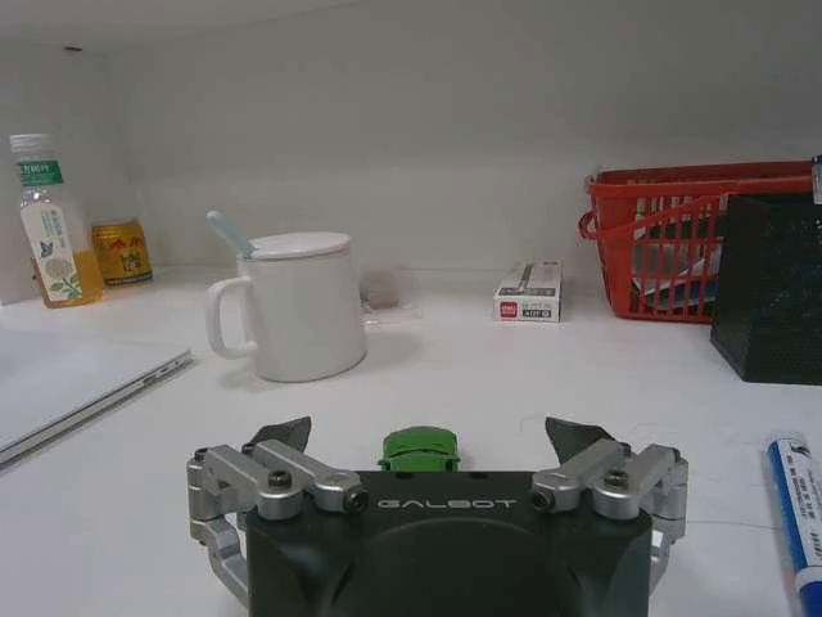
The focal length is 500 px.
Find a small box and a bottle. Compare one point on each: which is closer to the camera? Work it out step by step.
Small box: at (529, 292), depth ~ 46.2 cm
Bottle: at (64, 260), depth ~ 60.4 cm
Compare the depths: 46.2 < 60.4
Closer to the camera: small box
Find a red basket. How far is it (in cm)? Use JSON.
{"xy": [658, 219], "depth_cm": 37.7}
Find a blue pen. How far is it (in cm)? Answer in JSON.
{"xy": [798, 476], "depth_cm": 21.1}
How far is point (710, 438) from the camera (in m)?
0.263
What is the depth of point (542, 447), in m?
0.268
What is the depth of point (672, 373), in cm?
33.8
